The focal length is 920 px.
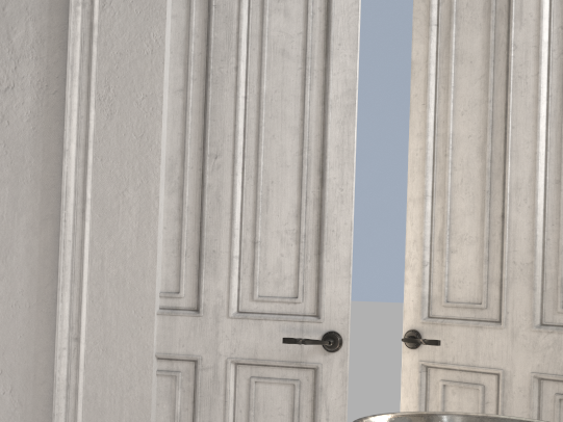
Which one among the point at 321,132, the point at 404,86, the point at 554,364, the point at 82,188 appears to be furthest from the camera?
the point at 404,86

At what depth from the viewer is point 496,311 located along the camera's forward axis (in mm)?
3482

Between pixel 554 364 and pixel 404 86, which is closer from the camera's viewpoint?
pixel 554 364

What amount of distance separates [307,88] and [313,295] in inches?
31.1

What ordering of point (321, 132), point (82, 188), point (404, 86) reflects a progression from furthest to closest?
point (404, 86) → point (82, 188) → point (321, 132)

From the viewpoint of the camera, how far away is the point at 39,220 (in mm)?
3851

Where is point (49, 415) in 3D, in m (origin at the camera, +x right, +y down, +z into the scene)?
(-0.95, 0.84, 3.77)

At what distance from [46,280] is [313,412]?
1243 mm

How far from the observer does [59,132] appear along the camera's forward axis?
151 inches

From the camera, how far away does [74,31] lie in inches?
151

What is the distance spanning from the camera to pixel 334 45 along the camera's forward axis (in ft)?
11.5

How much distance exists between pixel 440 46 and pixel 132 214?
4.64 ft

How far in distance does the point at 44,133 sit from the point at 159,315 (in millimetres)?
913

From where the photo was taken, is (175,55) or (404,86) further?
(404,86)

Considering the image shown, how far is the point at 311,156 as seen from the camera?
353 cm

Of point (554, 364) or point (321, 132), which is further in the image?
point (321, 132)

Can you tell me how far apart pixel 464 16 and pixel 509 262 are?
1007 mm

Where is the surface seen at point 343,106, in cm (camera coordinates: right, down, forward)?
(24, -39, 348)

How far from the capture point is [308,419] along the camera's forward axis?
345 cm

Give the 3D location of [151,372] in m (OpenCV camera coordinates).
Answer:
(-0.51, 0.64, 3.63)

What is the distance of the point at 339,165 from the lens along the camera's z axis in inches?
137

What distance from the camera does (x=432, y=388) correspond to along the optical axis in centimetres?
365

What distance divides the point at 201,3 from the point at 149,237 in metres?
0.95
